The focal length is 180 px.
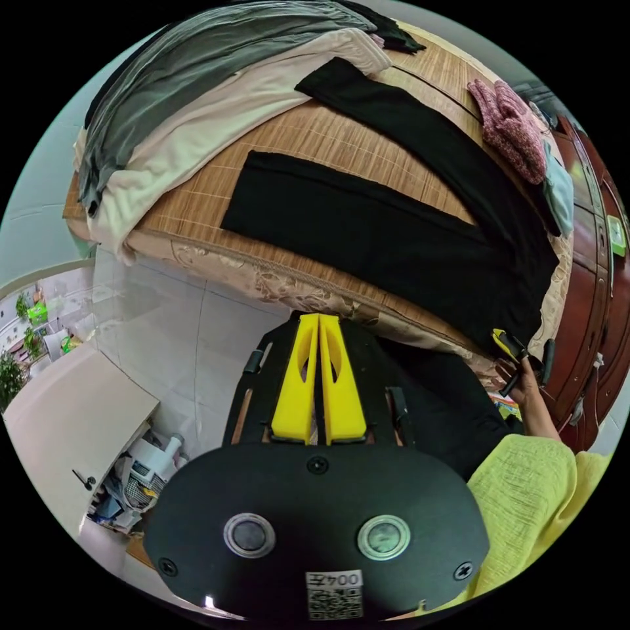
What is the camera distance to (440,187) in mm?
324

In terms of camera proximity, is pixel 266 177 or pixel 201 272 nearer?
pixel 266 177

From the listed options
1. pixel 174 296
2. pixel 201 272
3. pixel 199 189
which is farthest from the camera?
pixel 174 296

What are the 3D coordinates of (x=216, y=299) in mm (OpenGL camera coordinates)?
(-605, 129, -1011)

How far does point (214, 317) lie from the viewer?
3.420 ft

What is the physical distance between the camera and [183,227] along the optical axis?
0.329 metres

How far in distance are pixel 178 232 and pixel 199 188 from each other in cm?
11.4

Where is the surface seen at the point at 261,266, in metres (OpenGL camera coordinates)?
(-0.119, 0.115, -0.373)

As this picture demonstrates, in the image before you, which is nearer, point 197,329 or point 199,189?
point 199,189

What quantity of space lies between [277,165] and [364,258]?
277 mm

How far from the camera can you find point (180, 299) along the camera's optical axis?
0.993 metres

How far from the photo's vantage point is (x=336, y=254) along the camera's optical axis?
368 millimetres

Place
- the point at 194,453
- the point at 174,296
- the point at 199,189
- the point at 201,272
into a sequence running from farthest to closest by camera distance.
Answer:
the point at 194,453
the point at 174,296
the point at 201,272
the point at 199,189

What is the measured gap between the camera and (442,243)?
1.194ft

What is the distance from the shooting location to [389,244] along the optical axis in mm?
366

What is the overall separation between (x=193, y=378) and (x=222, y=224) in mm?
1299

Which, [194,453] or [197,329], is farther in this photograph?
[194,453]

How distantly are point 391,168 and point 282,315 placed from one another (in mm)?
904

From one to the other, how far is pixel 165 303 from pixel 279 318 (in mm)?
815

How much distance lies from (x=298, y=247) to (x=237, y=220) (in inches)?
5.67

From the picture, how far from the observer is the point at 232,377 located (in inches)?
46.71

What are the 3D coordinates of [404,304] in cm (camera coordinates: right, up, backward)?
(20.7, 3.8, -40.8)

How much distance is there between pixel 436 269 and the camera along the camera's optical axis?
382mm
